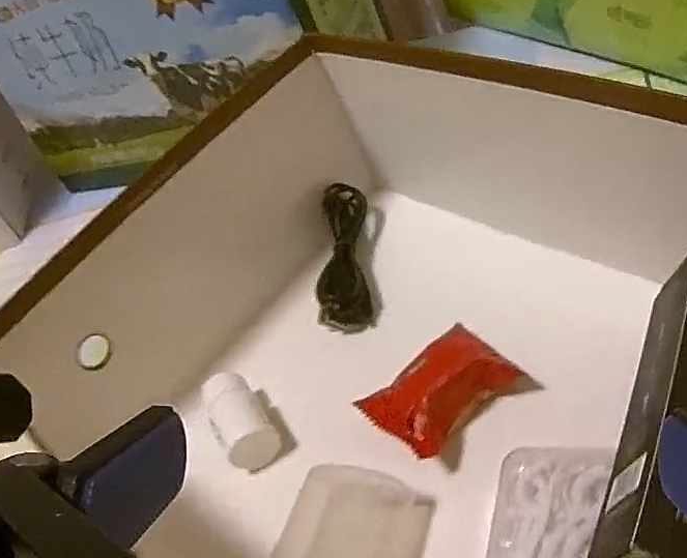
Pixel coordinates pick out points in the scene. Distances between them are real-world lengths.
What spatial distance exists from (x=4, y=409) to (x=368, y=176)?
0.296 metres

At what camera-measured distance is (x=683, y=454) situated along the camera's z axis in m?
0.113

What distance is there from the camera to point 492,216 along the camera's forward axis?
41.2 cm

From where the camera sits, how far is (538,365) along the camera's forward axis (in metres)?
0.353

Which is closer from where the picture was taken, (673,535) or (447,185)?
(673,535)

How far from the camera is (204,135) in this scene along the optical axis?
15.17 inches

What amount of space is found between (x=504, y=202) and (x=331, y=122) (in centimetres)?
11.1

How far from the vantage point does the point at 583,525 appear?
26.6 centimetres

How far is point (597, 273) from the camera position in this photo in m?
0.372

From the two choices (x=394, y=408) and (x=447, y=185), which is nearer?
(x=394, y=408)

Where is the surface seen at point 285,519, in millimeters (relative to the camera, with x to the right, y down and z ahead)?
(-28, 111, 348)

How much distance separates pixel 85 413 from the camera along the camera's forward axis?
1.259 ft

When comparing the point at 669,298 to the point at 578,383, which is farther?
the point at 578,383

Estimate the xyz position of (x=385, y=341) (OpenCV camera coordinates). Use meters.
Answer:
(0.022, 0.032, 0.399)

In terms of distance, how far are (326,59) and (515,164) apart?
0.399 feet

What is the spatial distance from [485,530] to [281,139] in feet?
0.757

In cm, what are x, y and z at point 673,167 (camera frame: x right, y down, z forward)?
(13.1, -4.4, 28.8)

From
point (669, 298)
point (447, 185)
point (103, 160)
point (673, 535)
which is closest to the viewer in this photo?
point (673, 535)

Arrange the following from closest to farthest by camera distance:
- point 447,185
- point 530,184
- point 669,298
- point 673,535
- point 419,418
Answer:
point 673,535 → point 669,298 → point 419,418 → point 530,184 → point 447,185

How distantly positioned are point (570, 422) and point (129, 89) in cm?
37.4

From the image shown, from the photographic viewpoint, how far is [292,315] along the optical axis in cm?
43.6

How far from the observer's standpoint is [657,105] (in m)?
0.275

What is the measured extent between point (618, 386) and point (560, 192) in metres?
0.096
